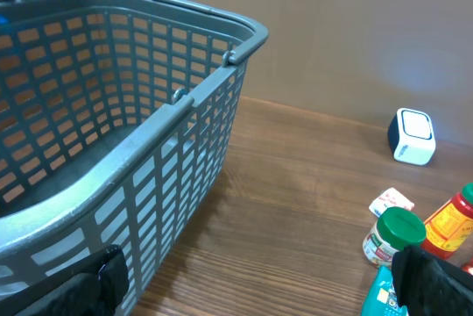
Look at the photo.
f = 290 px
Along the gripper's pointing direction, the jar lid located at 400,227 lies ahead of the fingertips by 26 centimetres.
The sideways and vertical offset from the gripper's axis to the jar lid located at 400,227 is 20 centimetres right and 20 centimetres down.
